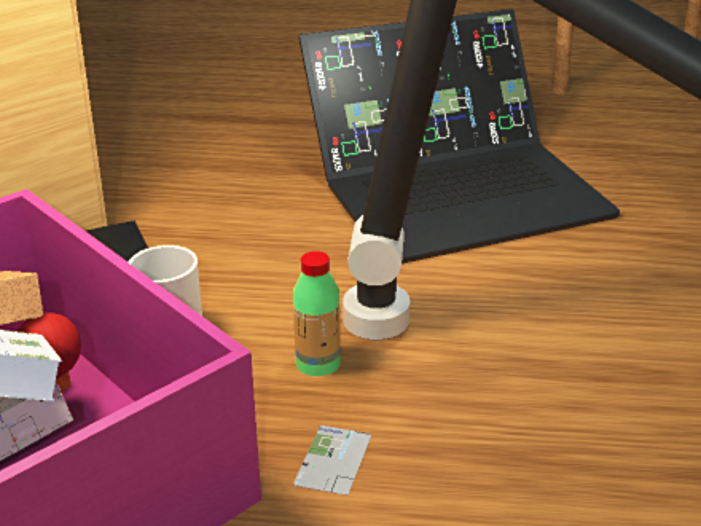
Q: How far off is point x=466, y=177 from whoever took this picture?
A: Approximately 1.49 metres
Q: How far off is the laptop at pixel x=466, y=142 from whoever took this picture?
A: Approximately 1.56 metres
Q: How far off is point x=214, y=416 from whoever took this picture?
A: Approximately 0.89 metres
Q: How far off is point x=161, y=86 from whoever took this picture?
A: Approximately 1.82 metres
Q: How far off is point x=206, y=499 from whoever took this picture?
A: Approximately 0.93 metres
